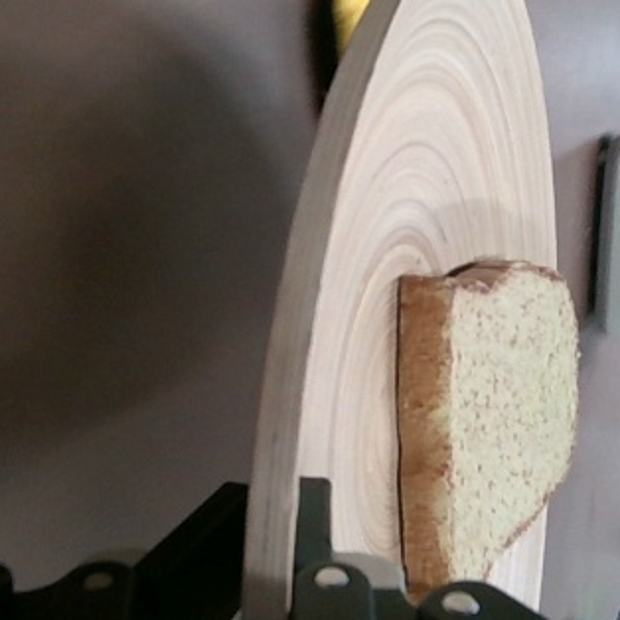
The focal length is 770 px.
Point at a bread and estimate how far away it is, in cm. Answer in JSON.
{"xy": [488, 332], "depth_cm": 23.4}
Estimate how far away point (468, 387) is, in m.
0.225
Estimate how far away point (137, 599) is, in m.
0.110
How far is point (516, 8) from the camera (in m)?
0.257
